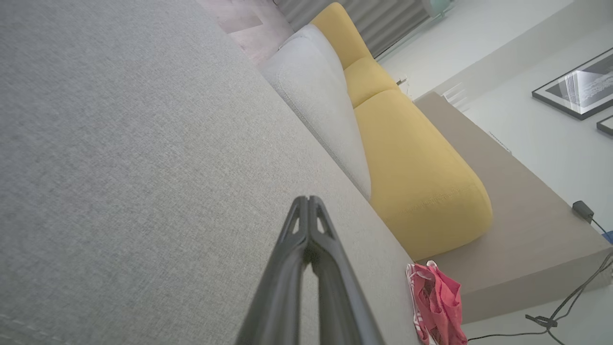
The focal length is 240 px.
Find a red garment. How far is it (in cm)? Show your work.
Location: (435, 289)
Endpoints: (414, 308), (460, 300)
Span in pixels = √((460 - 414)² + (308 - 300)²) = 47 px
True span ≈ 8.9 cm
Distance from the camera = focal length × true span / span in pixels = 240 × 8.9 / 47 = 45.4 cm
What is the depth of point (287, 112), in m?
0.446
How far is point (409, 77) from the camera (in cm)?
219.1
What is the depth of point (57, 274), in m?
0.118
